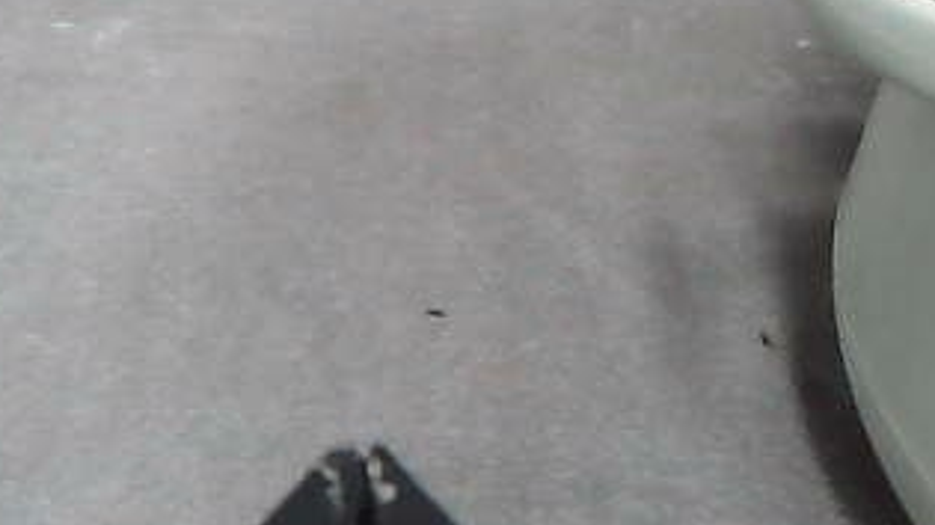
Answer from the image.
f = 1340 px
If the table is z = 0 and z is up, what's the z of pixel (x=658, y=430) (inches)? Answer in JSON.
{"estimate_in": 0.0}
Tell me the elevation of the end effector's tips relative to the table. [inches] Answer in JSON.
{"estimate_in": 3.9}
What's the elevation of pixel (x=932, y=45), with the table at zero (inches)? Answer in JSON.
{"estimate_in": 4.6}
